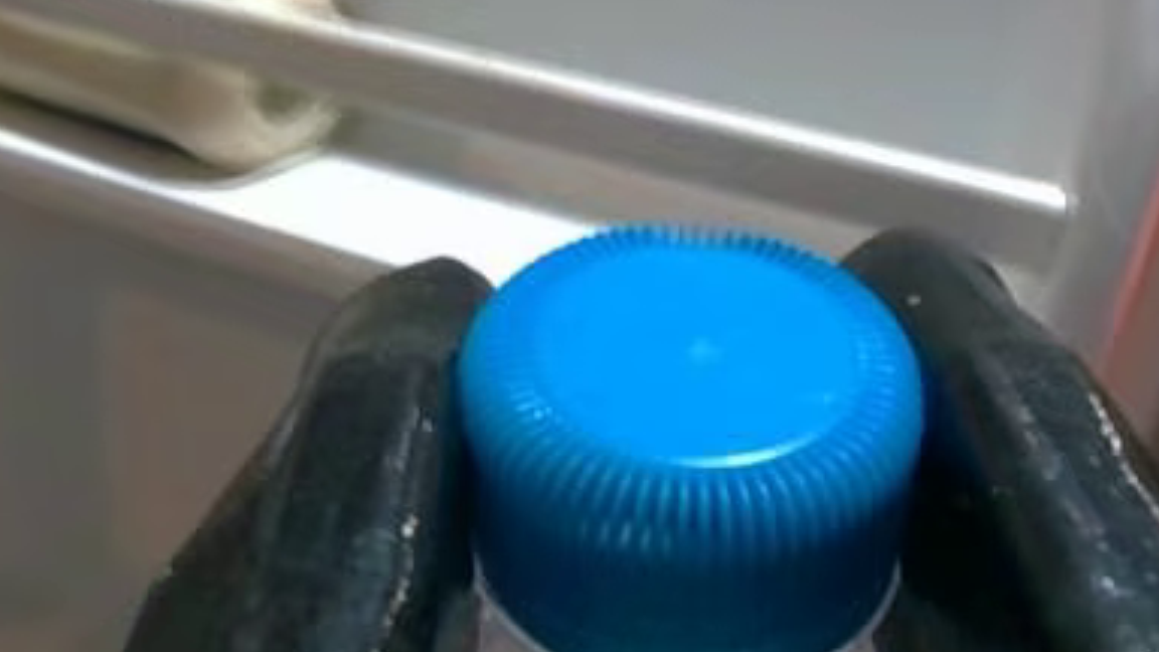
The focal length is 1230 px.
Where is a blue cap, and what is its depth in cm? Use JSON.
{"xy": [692, 405], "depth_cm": 7.1}
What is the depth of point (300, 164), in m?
0.291
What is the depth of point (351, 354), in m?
0.079
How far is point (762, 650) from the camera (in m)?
0.070
